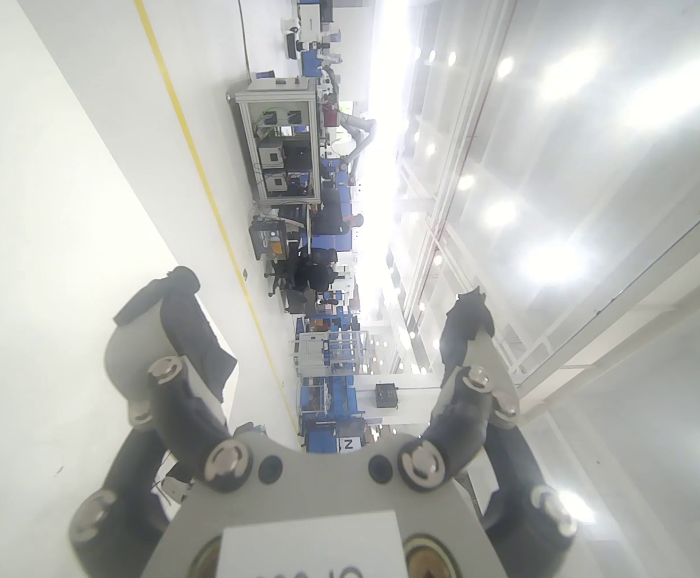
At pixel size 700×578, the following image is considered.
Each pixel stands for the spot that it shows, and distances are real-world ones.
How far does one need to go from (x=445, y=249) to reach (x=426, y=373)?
3135 mm

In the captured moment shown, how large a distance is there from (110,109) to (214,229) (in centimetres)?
106.2

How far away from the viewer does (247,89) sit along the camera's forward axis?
2710mm

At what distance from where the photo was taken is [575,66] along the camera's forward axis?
3266mm

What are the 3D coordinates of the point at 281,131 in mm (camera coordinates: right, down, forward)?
(-840, -1895, 3004)

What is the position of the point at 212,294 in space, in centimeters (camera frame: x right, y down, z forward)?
(-119.1, 4.9, 210.1)

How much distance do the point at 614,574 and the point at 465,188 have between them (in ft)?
19.522

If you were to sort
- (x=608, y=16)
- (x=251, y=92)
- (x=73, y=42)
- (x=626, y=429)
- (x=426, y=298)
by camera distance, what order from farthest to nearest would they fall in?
(x=426, y=298), (x=626, y=429), (x=608, y=16), (x=251, y=92), (x=73, y=42)

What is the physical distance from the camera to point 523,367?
5.116m

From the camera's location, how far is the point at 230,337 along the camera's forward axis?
96.85 inches

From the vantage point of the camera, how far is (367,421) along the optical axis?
5.964 metres

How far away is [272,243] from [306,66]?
8.017 feet

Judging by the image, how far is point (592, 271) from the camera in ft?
11.481

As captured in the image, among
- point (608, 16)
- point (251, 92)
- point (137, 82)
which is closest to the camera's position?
point (137, 82)

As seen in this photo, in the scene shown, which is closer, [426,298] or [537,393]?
[537,393]

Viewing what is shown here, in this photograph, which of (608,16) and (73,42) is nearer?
(73,42)

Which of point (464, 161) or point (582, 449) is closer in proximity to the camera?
point (582, 449)

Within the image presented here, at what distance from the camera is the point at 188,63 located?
1778 millimetres

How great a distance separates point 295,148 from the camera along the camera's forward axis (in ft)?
10.505

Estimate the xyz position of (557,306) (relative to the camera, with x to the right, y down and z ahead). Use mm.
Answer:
(3076, 265, 4085)

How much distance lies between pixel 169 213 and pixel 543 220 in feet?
15.320

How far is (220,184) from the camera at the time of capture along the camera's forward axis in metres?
2.269

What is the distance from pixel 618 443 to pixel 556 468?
1.001m
